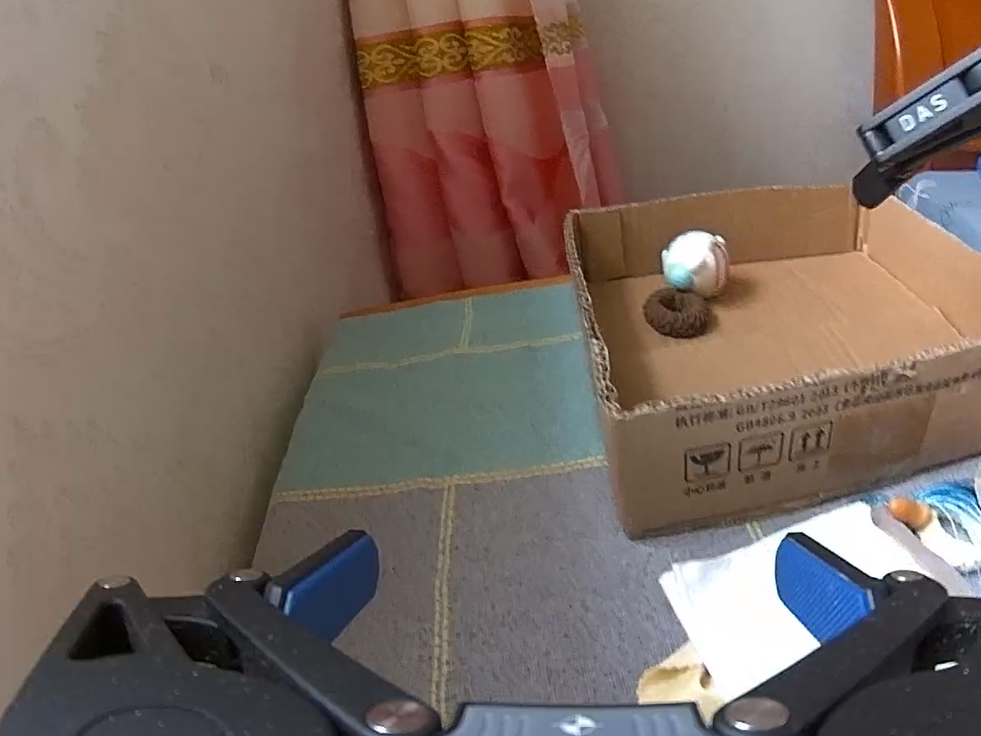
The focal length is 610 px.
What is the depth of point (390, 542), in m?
0.292
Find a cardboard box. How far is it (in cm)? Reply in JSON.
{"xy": [781, 413], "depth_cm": 24.2}
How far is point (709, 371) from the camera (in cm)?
35.0
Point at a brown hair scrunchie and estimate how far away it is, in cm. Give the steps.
Location: (676, 313)
Endpoints: (643, 306), (710, 320)
Size in the image = √((710 - 643)² + (320 - 306)²) = 68 px
Real size ≈ 4.4 cm
Depth = focal length · real size / size in the image = 610 · 4.4 / 68 = 39.5 cm
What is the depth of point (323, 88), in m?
0.548
